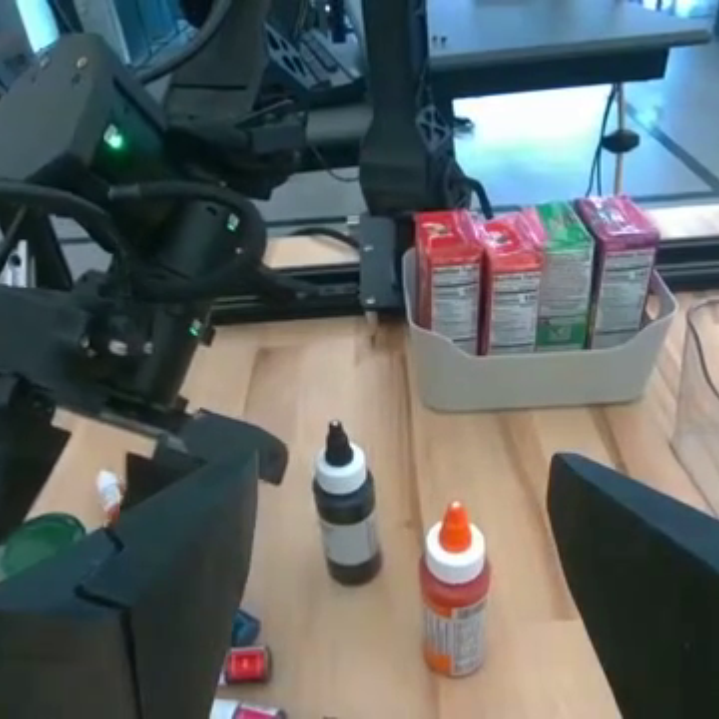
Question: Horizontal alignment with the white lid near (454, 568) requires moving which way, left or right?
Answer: right

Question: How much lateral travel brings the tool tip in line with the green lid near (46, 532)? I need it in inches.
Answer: 6.3 in to the left

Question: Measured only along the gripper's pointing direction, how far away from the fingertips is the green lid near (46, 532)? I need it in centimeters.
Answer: 16.7 cm

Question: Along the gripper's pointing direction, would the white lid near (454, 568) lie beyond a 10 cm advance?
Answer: yes

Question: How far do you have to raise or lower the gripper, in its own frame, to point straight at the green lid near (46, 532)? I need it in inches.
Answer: 5.1 in down

